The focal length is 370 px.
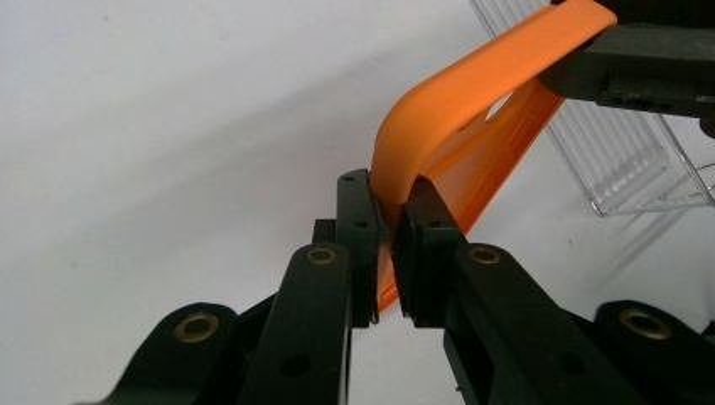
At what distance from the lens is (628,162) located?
0.29 meters

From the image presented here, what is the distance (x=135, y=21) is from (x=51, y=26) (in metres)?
0.04

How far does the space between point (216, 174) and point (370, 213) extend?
0.15 metres

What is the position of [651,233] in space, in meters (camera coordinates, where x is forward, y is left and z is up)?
(0.285, -0.233, -0.025)

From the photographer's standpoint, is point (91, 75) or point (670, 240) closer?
point (91, 75)

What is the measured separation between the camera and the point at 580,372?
48mm

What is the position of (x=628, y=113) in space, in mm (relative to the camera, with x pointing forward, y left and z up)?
(294, -221, 71)

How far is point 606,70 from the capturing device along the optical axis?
76mm

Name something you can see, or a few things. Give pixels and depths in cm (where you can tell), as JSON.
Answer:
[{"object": "case", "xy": [471, 144], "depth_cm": 12.6}, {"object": "ribbed clear package", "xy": [611, 159]}]

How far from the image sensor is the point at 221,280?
20.2cm

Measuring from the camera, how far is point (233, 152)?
0.21 m

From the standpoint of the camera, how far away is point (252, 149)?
217mm

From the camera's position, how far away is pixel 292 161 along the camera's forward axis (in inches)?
8.77

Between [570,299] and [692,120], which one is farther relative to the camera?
[692,120]

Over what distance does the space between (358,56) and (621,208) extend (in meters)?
0.23

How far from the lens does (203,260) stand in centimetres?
20.1

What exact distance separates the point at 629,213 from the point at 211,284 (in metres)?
0.29

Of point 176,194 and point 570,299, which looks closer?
point 176,194
